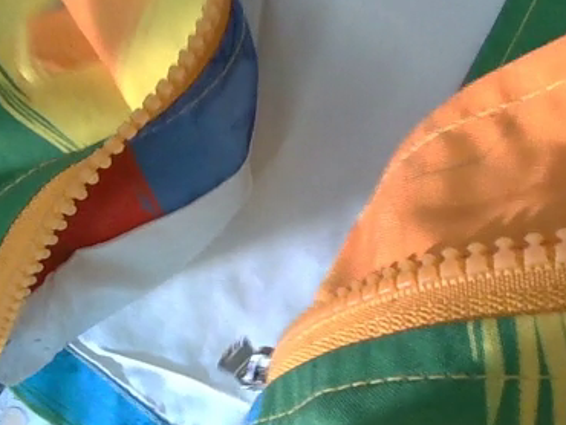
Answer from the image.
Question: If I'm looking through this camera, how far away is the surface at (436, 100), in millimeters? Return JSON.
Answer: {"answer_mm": 167}

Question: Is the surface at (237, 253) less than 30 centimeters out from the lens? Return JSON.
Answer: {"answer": true}

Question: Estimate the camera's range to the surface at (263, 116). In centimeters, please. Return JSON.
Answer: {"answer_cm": 18.5}

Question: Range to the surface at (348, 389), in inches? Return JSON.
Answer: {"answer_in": 3.0}

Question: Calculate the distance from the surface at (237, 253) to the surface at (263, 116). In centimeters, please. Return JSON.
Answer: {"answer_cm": 4.2}

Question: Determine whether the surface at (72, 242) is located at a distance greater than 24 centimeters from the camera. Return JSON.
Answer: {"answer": false}

